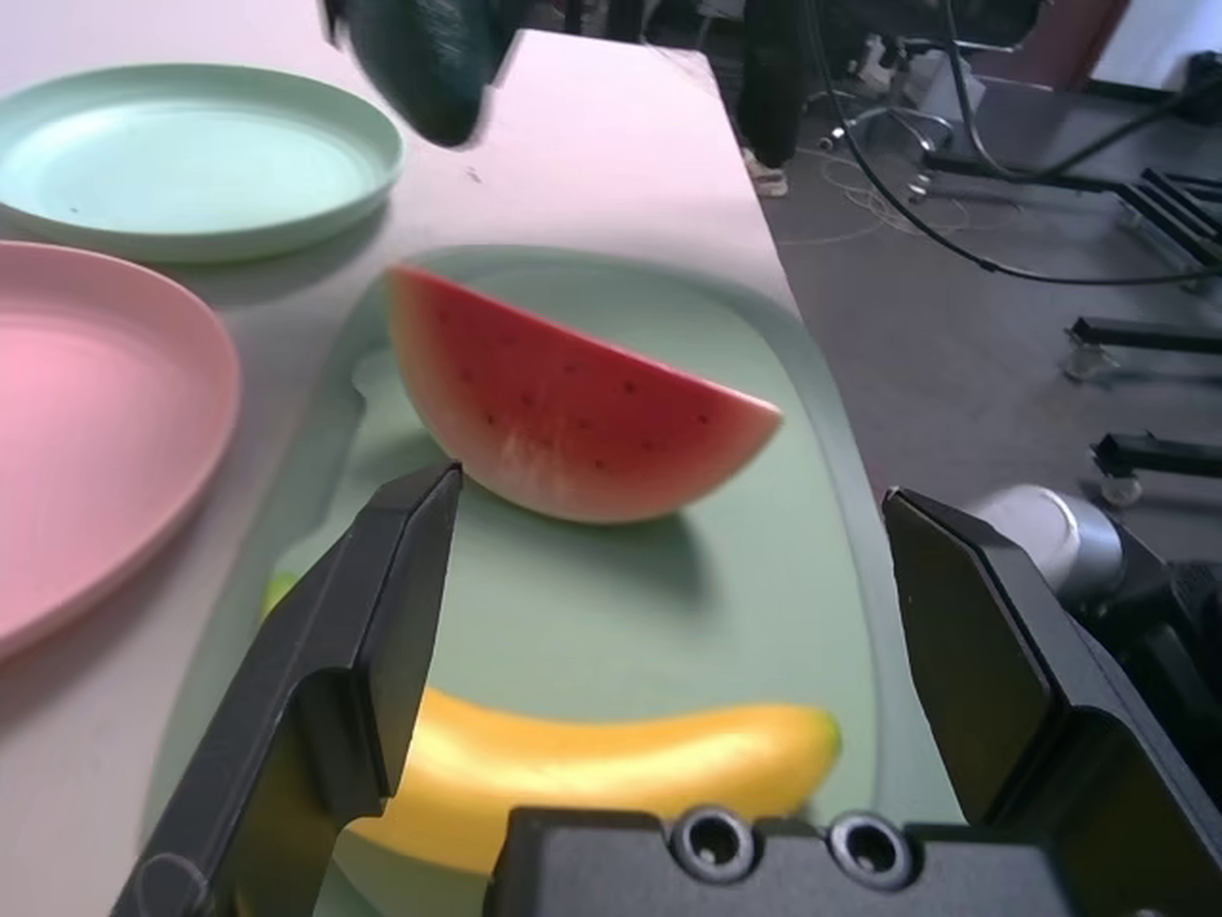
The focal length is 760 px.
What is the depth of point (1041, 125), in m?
2.973
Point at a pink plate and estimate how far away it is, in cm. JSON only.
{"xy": [121, 381], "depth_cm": 27.8}
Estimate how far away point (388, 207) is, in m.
0.399
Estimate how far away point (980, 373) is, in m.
1.755
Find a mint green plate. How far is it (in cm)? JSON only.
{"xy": [159, 161], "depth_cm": 38.3}
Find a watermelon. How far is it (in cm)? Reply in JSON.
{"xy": [579, 428], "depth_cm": 24.2}
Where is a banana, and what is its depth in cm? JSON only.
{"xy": [482, 763], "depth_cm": 17.5}
